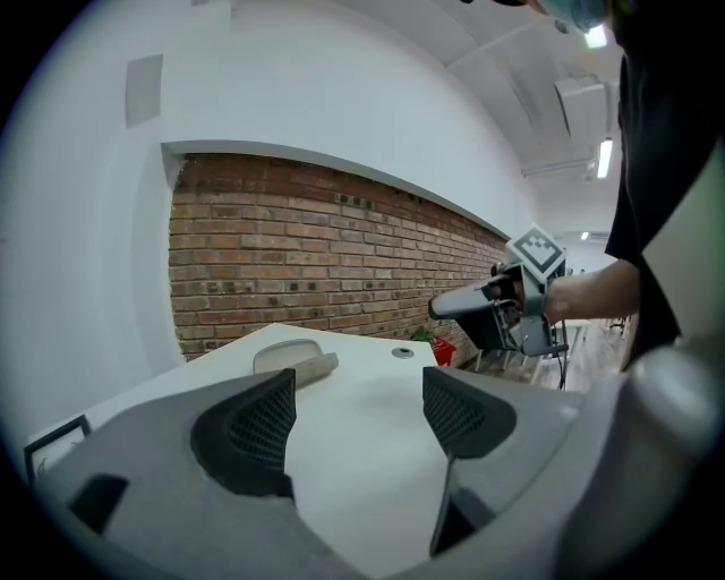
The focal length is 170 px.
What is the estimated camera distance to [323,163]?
2.009ft

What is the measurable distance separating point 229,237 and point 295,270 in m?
0.292

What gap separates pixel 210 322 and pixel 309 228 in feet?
1.845

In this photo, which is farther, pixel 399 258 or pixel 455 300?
pixel 399 258

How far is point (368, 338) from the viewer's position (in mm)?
577

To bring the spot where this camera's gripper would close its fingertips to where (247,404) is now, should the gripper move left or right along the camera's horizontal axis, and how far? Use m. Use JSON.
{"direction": "left", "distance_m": 0.049}

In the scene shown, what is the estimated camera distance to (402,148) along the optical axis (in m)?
0.712

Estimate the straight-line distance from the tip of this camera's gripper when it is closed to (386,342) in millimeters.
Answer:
459

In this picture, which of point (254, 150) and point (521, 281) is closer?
point (521, 281)

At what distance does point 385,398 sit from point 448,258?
3.738 feet

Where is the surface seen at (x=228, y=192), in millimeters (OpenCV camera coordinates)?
(-522, -376, 513)

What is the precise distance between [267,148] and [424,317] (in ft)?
3.981

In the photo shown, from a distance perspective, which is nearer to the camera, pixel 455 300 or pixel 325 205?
pixel 455 300

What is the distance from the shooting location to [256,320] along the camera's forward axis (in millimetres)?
625

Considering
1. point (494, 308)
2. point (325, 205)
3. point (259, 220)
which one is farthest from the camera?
point (325, 205)

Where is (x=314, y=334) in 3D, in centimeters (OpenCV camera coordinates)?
(-17.0, 16.5, 58.1)

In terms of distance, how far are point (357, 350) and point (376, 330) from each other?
0.442m

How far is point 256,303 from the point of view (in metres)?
0.620

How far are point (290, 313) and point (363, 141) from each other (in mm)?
811

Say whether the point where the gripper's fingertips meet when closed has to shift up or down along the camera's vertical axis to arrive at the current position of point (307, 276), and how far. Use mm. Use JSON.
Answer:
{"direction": "up", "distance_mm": 102}

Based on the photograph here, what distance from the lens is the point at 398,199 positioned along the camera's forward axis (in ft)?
2.956

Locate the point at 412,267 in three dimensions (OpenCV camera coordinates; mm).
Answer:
(305, -123, 1004)

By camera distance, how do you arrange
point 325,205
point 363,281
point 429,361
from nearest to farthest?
point 429,361
point 325,205
point 363,281

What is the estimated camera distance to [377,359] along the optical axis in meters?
0.442

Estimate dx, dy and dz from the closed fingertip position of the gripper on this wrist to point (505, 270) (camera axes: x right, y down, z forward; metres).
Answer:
(0.165, -0.075, 0.061)

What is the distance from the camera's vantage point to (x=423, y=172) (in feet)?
2.594

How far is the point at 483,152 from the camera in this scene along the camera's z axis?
113.8 centimetres
